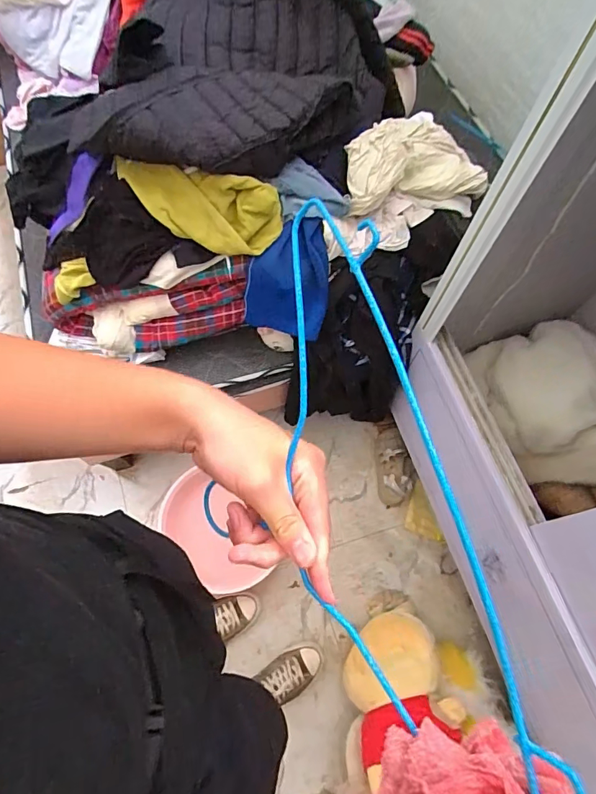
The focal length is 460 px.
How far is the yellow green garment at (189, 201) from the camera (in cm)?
93.0
